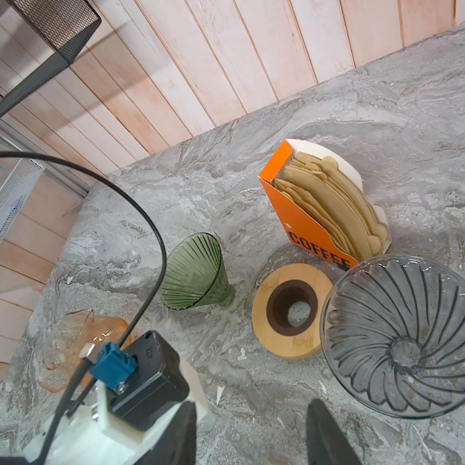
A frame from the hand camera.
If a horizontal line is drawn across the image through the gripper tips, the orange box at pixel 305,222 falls above it.
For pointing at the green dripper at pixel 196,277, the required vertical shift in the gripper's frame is down.
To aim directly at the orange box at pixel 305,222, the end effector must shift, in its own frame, down.
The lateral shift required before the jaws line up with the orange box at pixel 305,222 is 0.059 m right.
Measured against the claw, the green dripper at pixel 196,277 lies left.
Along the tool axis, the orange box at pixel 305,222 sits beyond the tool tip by 0.219 m.
